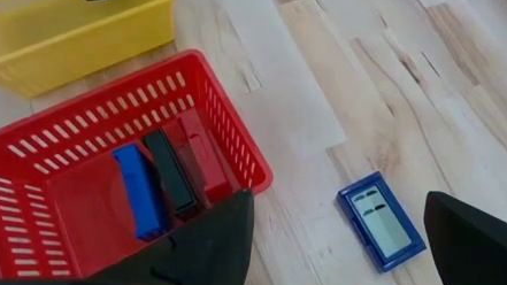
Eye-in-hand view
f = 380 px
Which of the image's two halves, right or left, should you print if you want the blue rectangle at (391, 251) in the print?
Right.
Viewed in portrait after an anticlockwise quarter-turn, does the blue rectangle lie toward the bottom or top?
Top.
